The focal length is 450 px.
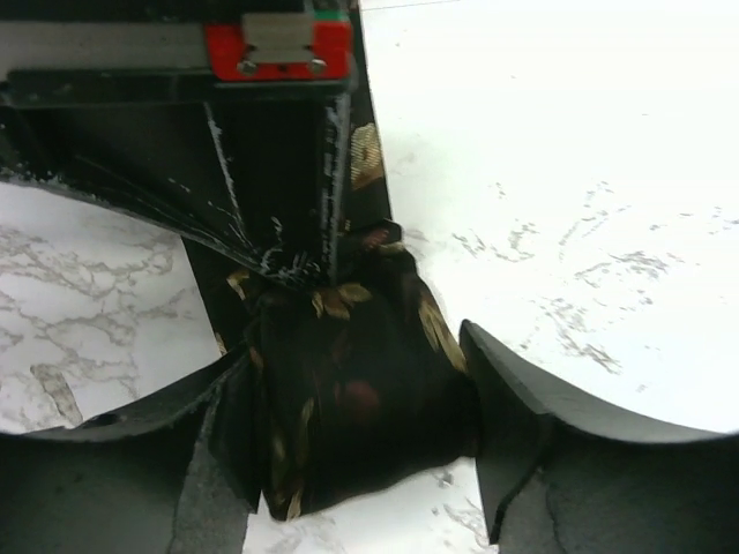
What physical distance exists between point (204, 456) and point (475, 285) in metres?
0.112

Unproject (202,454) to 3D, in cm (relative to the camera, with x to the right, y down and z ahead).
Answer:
(-3.2, 3.2, 8.2)

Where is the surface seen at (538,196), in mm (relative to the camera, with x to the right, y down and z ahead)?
(58, -30, 163)

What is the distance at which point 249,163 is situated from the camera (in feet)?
0.330

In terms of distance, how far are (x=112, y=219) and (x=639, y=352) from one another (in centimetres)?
20.1

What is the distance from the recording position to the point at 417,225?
16.1 cm

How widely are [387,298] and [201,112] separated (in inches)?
2.65

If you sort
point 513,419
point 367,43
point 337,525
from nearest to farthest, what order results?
point 513,419, point 367,43, point 337,525

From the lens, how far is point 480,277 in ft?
0.546

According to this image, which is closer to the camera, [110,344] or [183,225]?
[183,225]

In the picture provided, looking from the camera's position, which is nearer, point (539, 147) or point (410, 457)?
point (410, 457)

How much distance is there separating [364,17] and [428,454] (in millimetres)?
135

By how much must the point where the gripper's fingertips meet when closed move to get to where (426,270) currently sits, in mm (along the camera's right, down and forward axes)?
(20, -22, 15)

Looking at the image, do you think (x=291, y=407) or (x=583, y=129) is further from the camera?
(x=583, y=129)

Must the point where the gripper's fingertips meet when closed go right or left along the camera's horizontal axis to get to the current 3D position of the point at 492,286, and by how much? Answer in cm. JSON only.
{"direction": "right", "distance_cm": 4.4}

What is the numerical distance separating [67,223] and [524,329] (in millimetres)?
165

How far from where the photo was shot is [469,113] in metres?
0.155

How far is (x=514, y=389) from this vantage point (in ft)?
0.308

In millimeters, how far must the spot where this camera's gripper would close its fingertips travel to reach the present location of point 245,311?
43

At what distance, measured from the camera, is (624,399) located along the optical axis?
0.595 feet

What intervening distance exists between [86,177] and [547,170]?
0.460ft

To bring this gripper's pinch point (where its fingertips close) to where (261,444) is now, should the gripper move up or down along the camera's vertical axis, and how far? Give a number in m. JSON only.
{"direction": "down", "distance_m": 0.024}

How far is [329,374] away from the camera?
114 mm

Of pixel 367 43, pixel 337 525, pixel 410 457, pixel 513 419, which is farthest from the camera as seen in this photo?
pixel 337 525

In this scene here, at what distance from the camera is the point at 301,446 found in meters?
0.111

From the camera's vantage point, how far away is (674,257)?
172mm

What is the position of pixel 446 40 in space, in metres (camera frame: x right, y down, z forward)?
(0.023, -0.079, 0.150)
